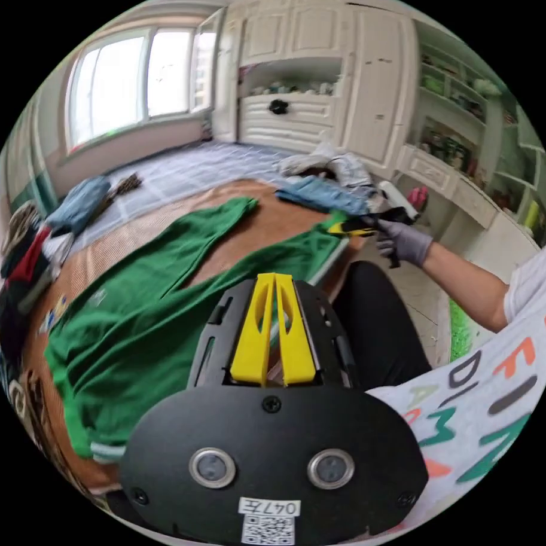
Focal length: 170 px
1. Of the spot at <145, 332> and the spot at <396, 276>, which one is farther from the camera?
spot at <396, 276>
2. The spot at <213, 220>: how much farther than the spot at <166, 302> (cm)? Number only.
36.3
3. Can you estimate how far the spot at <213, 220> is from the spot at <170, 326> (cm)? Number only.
57.3
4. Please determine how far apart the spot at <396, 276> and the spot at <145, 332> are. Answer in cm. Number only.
253.8
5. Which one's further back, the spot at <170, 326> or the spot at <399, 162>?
spot at <399, 162>
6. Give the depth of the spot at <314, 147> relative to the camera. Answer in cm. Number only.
185.6
